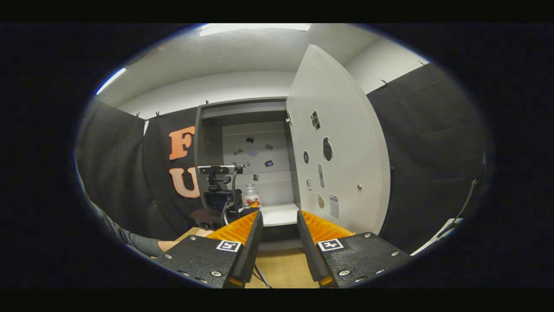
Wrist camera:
### Estimate the real-world distance between the point at 187,162 and the point at 281,143. (in centimetres) Reply in plain English.
Straight line: 81.0 cm.

### distance camera the point at 362,170
(in centimetres) Reply in plain English.
16.0 cm or so.

### Range to the point at 382,112? (in centimetres) Reply in plain English.
About 92.3 cm from the camera.

### Using depth, how far is the point at 382,112 from the point at 335,191? (in centimetres) Reply in plain English.
Just about 122.8 cm.

### Is the point at 187,162 more remote from the camera than the point at 216,85? Return a boolean.
False

### How far does the point at 320,147 lie from the point of view of this shot? (in centimetres) Reply in plain English.
It's 29.9 cm away.

### distance from camera to the point at 281,143? (in centimetres) Reply in plain English.
Close to 90.6 cm.

### Tell me how far into the scene the point at 335,191 sits, measured from the camera. (in centimetres) Reply in plain English.
I'd say 24.4 cm.

